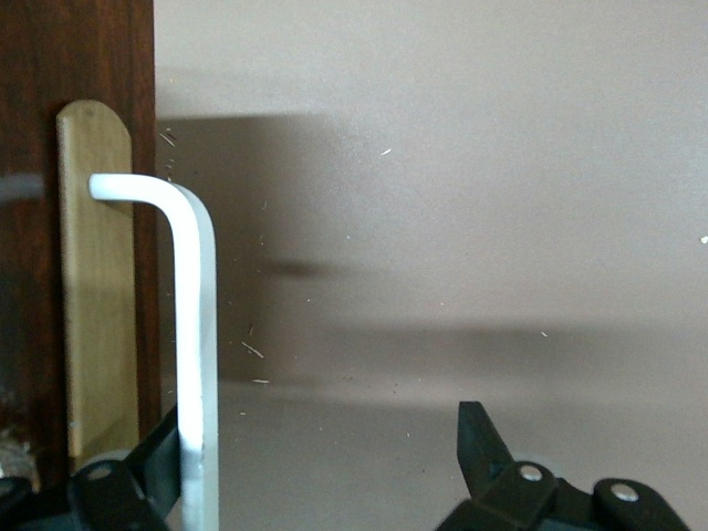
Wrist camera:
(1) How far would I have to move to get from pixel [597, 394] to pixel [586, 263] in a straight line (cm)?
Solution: The distance is about 7.9 cm.
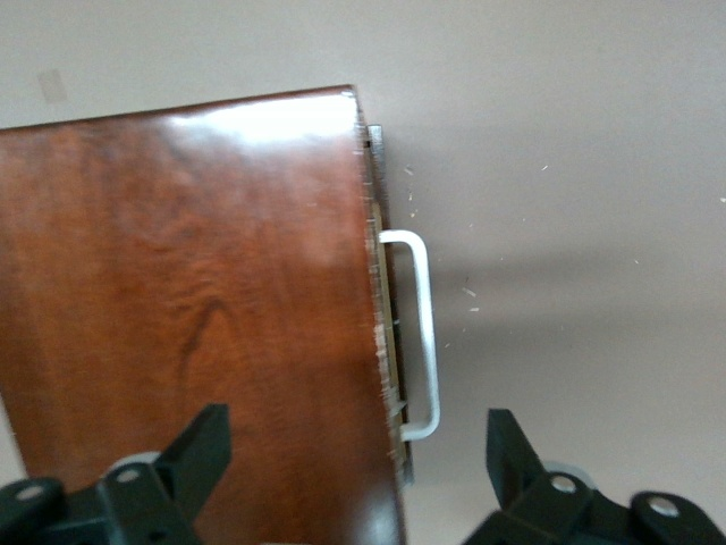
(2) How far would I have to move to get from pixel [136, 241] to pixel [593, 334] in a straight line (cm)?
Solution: The distance is about 45.8 cm.
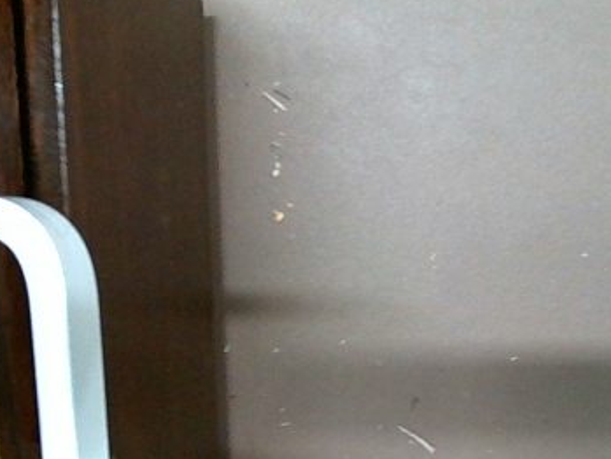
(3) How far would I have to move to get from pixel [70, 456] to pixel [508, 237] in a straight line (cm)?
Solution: The distance is about 18.2 cm.
